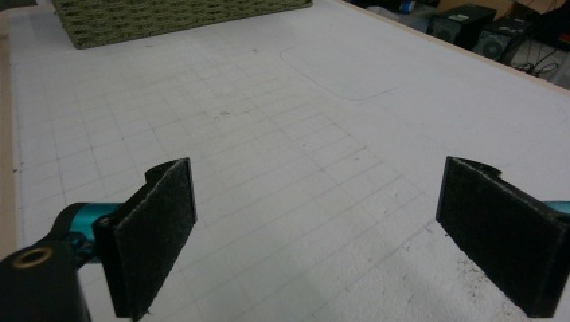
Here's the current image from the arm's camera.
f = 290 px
Report the depth value at the surface at (196, 228). (Unit: centimeters) A rough figure will do. Leave out the unit.
18

Can you tell how far the surface at (187, 77) is from the camera? (Unit: centimeters) A rough figure will do. Leave out the unit.
32

Tell which is farther away: the surface at (456, 31) or the basket at (168, 16).
surface at (456, 31)

Could you check if the surface at (410, 79) is closer to the camera than 19 cm?
no

What is the depth value of the surface at (354, 71)? (Unit: centimeters) A rough figure will do. Leave out the unit.
35

